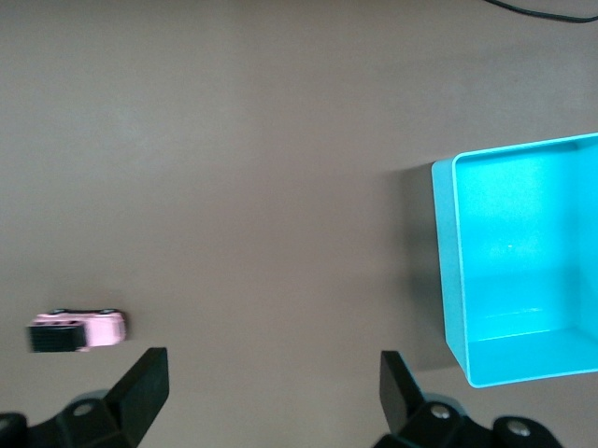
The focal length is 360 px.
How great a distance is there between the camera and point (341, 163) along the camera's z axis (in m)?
0.543

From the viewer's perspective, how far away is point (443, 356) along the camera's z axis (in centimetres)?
59.7

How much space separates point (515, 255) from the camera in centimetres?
56.8

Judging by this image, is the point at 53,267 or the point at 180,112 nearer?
the point at 180,112

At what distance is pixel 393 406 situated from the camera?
0.410ft

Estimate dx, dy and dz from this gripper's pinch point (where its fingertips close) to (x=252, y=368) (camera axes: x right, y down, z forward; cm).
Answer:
(-7.0, 17.8, 43.5)

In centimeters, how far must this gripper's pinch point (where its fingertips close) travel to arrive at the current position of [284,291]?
41.5

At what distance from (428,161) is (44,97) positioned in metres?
0.575

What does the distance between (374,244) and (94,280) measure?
1.468ft

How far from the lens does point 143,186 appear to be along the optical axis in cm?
54.7

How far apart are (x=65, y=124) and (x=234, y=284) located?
0.347m

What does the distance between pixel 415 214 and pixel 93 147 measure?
0.496 m

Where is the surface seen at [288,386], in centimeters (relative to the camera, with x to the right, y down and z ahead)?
(-2.2, 27.1, 60.5)

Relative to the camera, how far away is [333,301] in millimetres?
579

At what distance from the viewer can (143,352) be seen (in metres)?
0.595

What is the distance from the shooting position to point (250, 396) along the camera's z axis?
608mm

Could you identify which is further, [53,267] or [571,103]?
[53,267]

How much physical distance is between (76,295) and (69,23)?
407 mm

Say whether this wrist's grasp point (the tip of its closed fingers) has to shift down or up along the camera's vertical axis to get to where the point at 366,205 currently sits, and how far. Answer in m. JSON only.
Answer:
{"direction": "up", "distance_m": 0.090}

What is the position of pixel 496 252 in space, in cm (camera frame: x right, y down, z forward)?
(30.8, 4.3, 56.7)

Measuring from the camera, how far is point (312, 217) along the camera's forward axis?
556mm

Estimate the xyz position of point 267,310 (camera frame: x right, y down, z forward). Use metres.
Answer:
(-0.054, 0.137, 0.581)

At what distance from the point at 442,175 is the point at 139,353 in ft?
1.801

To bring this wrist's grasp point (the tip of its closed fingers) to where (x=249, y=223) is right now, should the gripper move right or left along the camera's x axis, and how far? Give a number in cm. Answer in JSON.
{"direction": "left", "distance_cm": 6.8}
